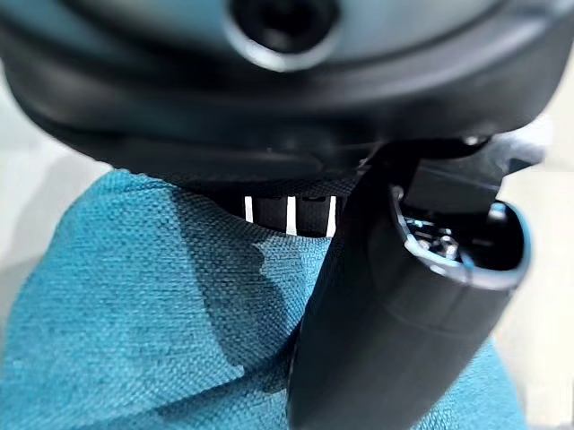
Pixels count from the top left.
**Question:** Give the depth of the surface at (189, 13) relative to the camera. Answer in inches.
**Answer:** 1.5in

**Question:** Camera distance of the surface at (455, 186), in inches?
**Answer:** 2.5in

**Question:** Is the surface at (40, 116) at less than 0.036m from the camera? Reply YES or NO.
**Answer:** NO

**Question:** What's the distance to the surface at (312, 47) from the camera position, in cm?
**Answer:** 4.3cm

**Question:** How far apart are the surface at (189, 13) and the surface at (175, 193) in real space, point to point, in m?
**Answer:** 0.047m

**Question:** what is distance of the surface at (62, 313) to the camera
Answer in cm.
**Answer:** 7.2cm

